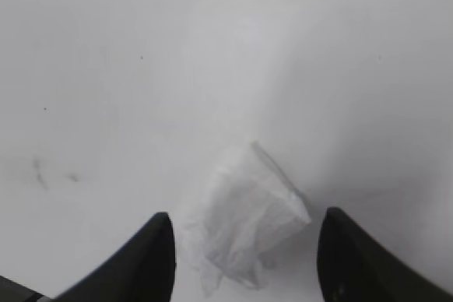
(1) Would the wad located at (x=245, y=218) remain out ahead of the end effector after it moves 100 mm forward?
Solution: No
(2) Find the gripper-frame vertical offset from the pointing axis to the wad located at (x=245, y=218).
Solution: 27 mm down
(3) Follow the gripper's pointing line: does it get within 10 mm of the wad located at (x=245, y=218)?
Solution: No
